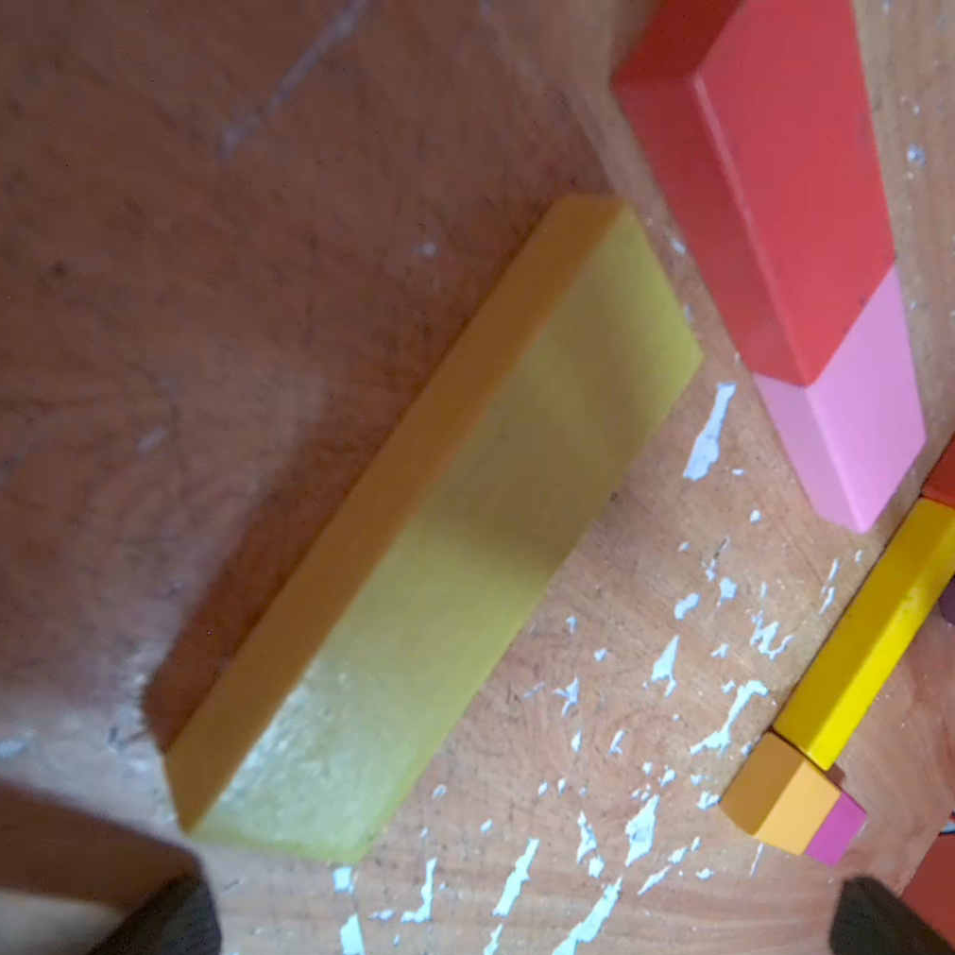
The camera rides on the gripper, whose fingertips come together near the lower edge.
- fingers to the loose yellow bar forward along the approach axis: 1 cm
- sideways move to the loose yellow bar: 1 cm to the left
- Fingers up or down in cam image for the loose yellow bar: up
